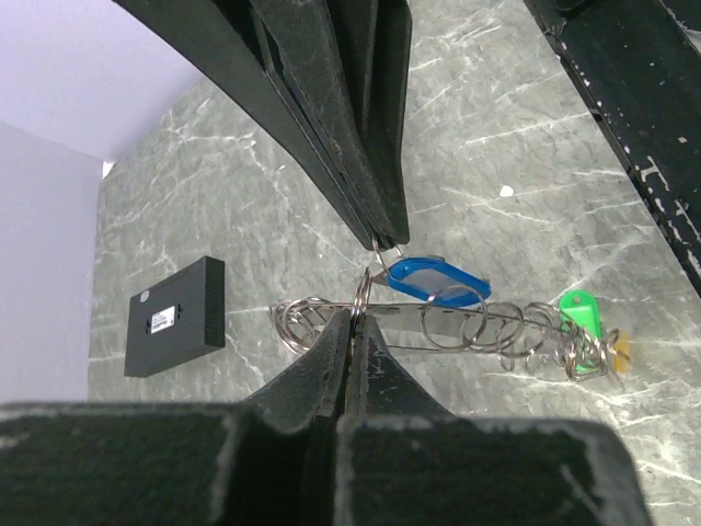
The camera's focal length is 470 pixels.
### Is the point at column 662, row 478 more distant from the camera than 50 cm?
No.

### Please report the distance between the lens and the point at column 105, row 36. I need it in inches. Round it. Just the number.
27

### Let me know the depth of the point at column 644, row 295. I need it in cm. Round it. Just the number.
26

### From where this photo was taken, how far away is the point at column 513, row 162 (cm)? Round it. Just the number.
34

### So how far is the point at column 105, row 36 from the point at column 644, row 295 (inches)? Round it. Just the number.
29

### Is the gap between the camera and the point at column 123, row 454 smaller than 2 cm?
No.

